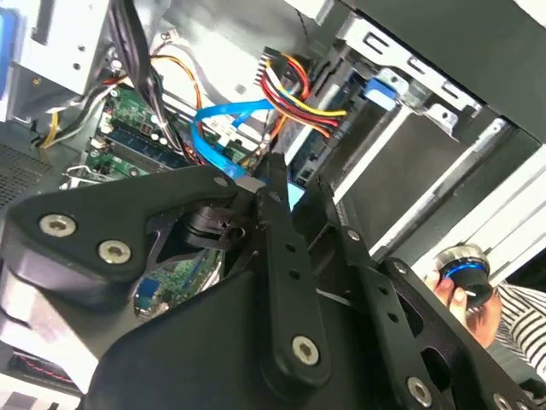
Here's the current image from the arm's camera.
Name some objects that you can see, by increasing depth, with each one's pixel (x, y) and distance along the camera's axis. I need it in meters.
black cable bundle: [127, 32], 0.189 m
black cable bundle: [80, 120], 0.328 m
green circuit board: [183, 280], 0.445 m

